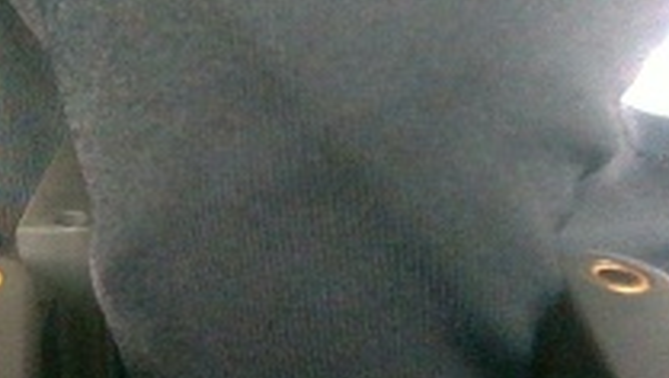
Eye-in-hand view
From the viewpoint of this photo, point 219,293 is 7 centimetres away.
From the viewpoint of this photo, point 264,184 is 7 centimetres away.
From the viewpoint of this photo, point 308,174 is 7 centimetres away.
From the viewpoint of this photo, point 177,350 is 7 centimetres away.
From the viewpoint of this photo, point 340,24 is 7 centimetres away.
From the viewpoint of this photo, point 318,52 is 7 centimetres away.
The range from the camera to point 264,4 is 7 centimetres.
